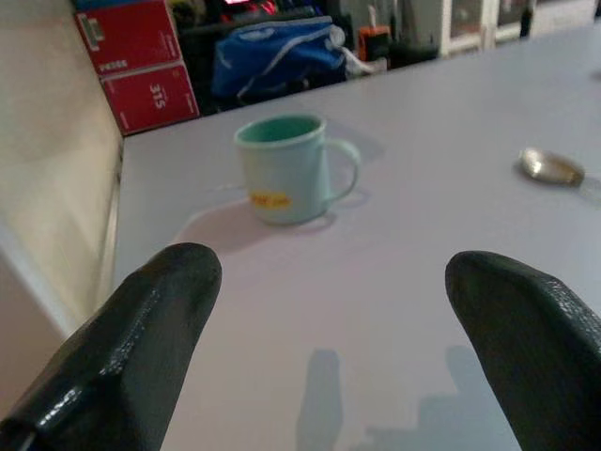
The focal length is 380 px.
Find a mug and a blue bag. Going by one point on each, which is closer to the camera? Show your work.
Mug: pixel (283, 147), depth ≈ 29.9 cm
Blue bag: pixel (261, 56), depth ≈ 80.6 cm
Compare the depths: 29.9 < 80.6
Closer to the camera: mug
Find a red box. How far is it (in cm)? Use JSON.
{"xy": [111, 41], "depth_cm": 66.1}
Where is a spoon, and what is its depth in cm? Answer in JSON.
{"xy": [547, 168], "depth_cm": 35.4}
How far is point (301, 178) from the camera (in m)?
0.317
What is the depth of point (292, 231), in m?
0.333
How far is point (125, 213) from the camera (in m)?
0.415
